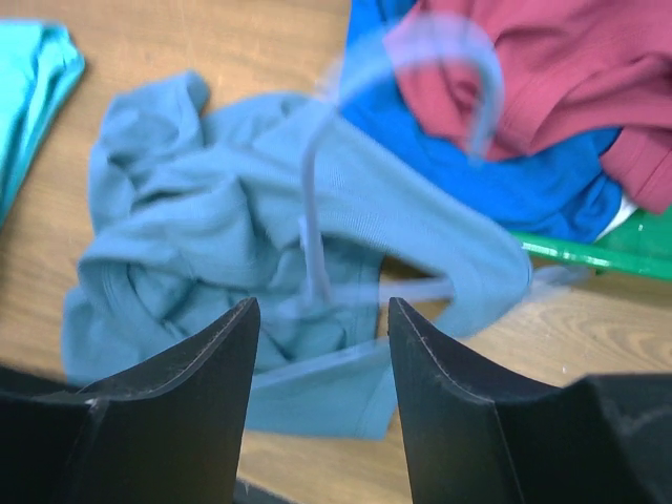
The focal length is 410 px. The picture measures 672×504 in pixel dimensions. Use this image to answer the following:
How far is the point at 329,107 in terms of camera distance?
10.64 inches

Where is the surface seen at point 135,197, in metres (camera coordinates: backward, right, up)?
(-0.293, -0.145, 0.040)

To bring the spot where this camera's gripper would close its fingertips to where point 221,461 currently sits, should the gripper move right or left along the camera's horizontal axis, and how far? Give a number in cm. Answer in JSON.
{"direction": "left", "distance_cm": 2.3}

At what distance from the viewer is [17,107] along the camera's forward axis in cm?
35.9

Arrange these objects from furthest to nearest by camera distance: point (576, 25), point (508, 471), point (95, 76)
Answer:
point (95, 76) → point (576, 25) → point (508, 471)

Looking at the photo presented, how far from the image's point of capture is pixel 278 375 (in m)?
0.297

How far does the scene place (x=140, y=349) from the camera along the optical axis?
0.310 meters

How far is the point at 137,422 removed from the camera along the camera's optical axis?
6.1 centimetres

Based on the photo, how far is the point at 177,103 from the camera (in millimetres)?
341

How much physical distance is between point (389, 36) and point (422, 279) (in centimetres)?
17.0

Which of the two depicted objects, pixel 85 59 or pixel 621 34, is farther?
pixel 85 59

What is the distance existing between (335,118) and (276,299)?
13.4cm

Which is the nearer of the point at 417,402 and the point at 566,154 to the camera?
the point at 417,402

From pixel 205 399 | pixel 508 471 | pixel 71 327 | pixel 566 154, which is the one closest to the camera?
pixel 508 471

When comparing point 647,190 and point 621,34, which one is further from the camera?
point 647,190

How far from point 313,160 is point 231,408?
0.608 ft

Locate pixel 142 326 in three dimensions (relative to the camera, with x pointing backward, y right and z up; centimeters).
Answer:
(-31.0, -14.9, -5.4)

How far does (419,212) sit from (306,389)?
152 millimetres

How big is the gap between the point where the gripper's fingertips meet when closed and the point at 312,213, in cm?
12.2

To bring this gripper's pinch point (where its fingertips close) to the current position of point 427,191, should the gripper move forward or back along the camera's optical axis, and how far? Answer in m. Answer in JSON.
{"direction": "forward", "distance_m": 0.098}

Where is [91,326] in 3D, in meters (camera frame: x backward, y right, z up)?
(-0.318, -0.192, -0.056)

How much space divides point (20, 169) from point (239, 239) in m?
0.244

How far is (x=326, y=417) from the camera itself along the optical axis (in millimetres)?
297

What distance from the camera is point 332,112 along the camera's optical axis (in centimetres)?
26.5

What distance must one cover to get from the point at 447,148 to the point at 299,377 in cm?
19.0

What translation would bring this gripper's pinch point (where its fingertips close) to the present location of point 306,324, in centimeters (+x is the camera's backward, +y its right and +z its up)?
(-15.7, -1.8, -3.3)

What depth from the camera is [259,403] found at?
11.90 inches
